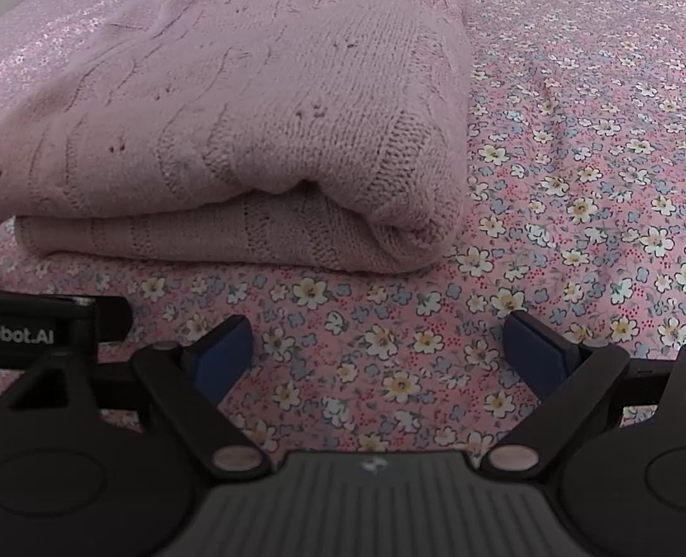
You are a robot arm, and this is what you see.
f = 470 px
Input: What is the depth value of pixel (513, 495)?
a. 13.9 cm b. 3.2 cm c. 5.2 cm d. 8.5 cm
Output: c
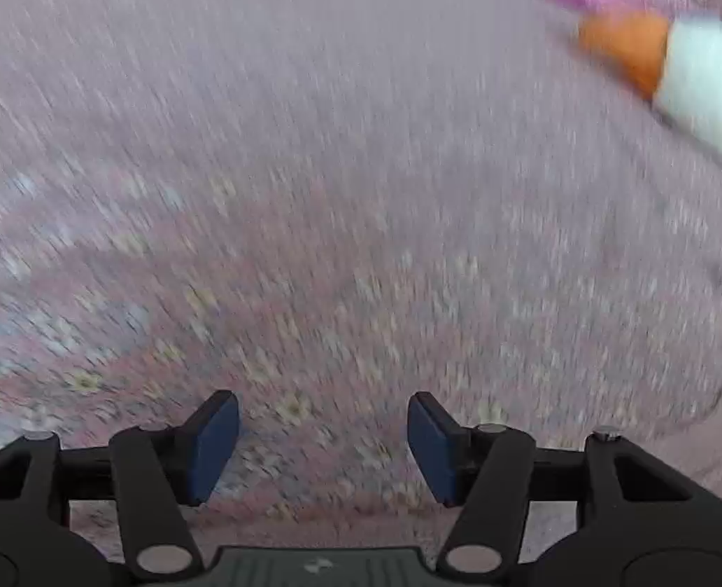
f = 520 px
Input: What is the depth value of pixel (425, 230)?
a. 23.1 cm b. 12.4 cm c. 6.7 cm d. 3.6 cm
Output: a
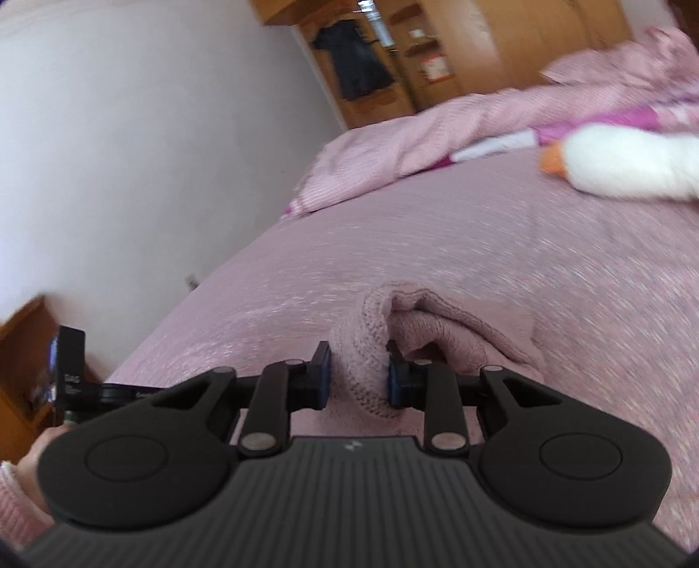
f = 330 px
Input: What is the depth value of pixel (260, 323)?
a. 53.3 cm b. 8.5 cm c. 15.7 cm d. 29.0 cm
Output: a
